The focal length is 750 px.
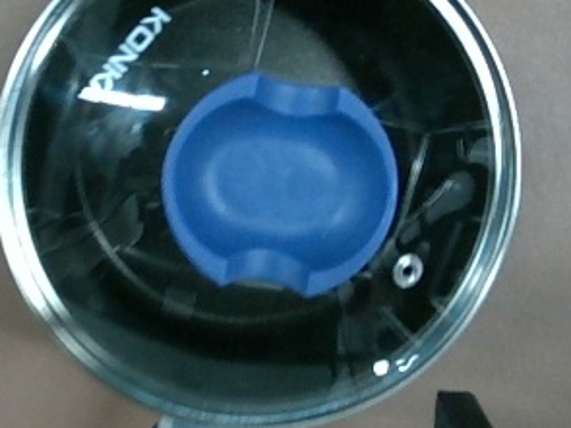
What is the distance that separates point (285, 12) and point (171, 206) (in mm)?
138

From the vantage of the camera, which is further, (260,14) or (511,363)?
(511,363)

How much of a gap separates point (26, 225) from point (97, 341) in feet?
0.146

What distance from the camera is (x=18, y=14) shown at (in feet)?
1.013

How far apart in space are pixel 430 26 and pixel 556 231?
0.142 metres

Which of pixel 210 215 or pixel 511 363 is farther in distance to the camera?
pixel 511 363

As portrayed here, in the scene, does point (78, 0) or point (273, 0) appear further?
point (273, 0)

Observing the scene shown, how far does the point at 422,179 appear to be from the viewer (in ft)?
0.919

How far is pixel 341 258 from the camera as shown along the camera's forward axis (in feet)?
0.662

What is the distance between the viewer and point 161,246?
11.65 inches

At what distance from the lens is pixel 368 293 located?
0.920ft

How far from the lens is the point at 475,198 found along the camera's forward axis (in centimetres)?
26.2

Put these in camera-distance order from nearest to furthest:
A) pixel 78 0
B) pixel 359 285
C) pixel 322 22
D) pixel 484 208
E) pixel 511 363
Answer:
1. pixel 78 0
2. pixel 484 208
3. pixel 359 285
4. pixel 322 22
5. pixel 511 363

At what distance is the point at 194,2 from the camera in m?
0.273

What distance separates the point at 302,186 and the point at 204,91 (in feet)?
0.332

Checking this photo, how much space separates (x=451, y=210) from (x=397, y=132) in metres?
0.045

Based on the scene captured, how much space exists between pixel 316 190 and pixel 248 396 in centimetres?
9.5

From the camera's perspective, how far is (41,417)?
33.2 cm

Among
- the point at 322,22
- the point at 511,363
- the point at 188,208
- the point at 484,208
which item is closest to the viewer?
the point at 188,208

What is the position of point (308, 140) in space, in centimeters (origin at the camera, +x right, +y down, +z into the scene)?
(0.6, -2.0, 20.2)

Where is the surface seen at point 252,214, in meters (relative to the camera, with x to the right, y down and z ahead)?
(-0.009, 0.000, 0.202)

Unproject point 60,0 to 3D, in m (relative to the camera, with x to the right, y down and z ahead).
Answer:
(-0.071, -0.067, 0.230)

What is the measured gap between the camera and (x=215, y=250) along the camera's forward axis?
196 mm
